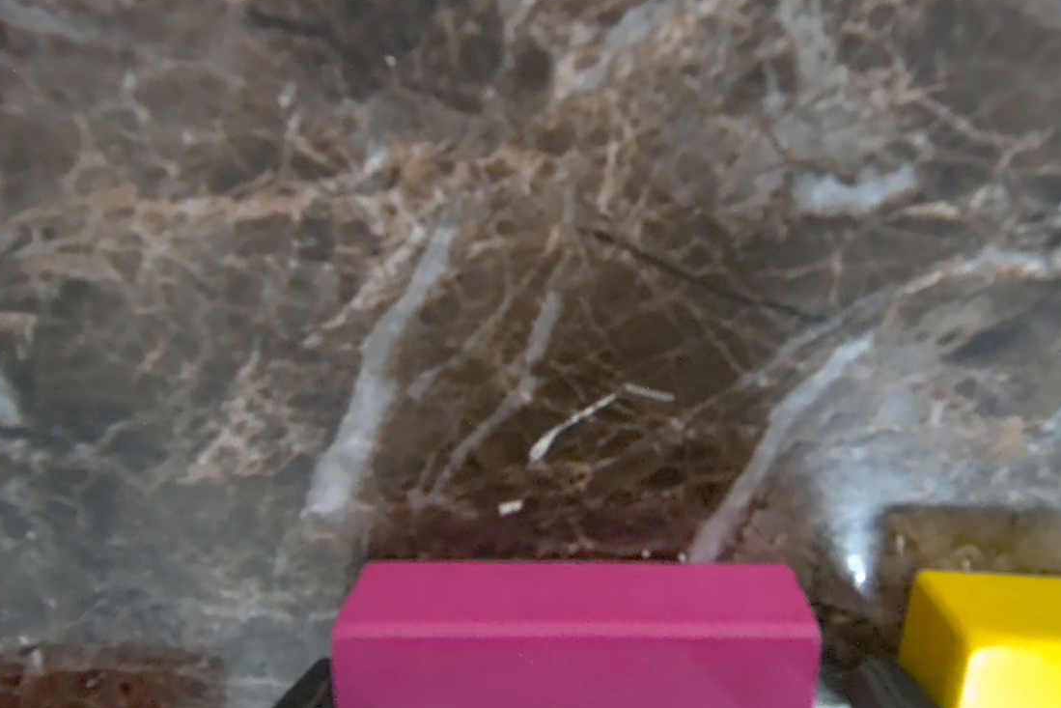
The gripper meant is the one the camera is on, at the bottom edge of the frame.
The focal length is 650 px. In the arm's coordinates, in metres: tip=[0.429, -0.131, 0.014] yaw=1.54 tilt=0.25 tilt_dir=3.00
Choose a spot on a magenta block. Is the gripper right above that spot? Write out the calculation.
Magenta block: pixel (543, 693)
Where the gripper would land: (603, 691)
Error right in the picture ≈ -0.008 m
Error up in the picture ≈ 0.012 m
Picture right, in the arm's axes = (cos(yaw), sin(yaw)) = (cos(1.54), sin(1.54)) = (0.031, 1.000)
Picture up, in the arm's axes = (-sin(yaw), cos(yaw)) = (-1.000, 0.031)
Move = error right × picture right + error up × picture up = -0.008 × (0.031, 1.000) + 0.012 × (-1.000, 0.031) = (-0.012, -0.008) m
New position = tip + move = (0.429, -0.131) + (-0.012, -0.008) = (0.417, -0.139) m
Distance to move = √((-0.012)² + (-0.008)²) = 0.014 m
Lined up (within 0.02 m)? 0.014 < 0.02, so yes
